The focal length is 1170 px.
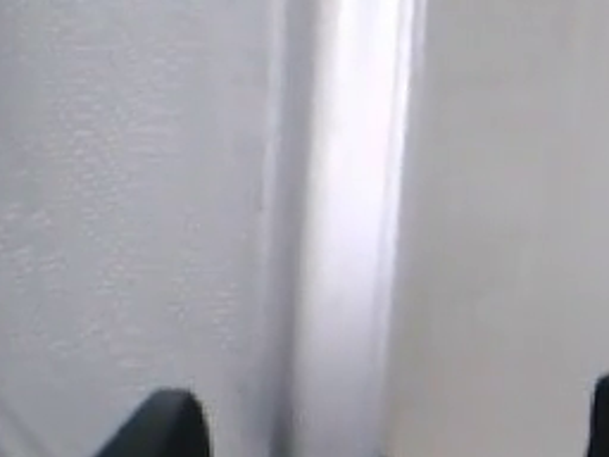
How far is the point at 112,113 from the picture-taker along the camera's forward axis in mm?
218

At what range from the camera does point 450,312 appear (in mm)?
198

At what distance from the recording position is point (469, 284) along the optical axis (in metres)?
0.193

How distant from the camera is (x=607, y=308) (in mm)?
168

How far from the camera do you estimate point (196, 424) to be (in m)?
0.119

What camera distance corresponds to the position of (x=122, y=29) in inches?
8.39

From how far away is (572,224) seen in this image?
0.173 m

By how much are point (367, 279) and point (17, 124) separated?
0.414ft

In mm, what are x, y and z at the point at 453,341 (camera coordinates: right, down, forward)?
(25, 19, 199)

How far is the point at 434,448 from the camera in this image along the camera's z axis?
20.6 cm

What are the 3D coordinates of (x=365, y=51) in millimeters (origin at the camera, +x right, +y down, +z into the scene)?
(6, -17, 111)

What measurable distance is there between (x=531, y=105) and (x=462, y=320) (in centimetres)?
4.0

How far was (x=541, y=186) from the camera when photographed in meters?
0.177

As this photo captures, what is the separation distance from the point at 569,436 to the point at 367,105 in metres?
0.086

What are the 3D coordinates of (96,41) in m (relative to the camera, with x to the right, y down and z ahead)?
(-0.038, -0.034, 0.216)
